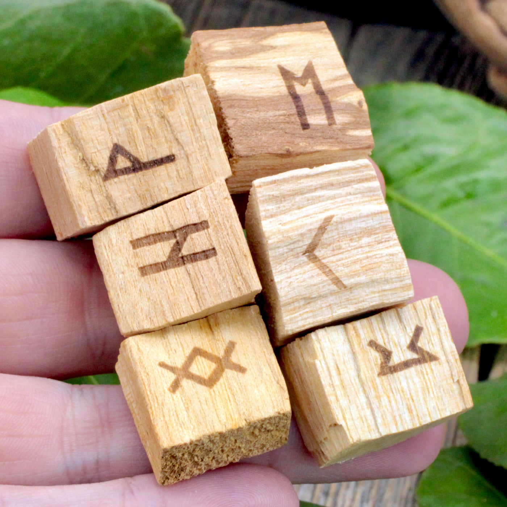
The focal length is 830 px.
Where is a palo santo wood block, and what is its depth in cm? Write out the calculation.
Location: (127, 155)
Opposite edges: (42, 191), (215, 118)
Size in the image = √((215 - 42)² + (191 - 118)²) = 188 px
Actual size ≈ 2.2 cm
Distance = focal length · actual size / size in the image = 830 · 2.2 / 188 = 9.7 cm
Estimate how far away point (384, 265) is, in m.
0.098
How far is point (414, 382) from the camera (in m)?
0.097
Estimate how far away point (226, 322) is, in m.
0.099
